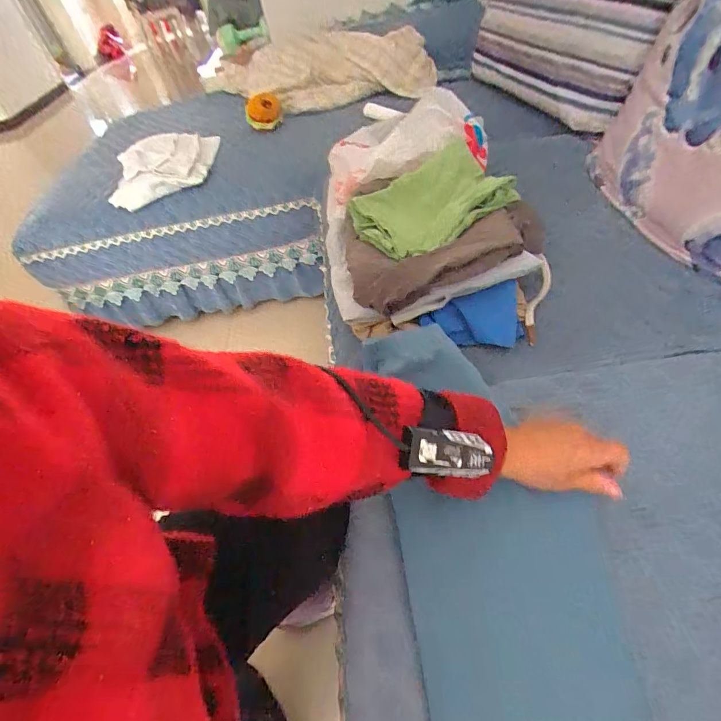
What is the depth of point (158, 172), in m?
1.002
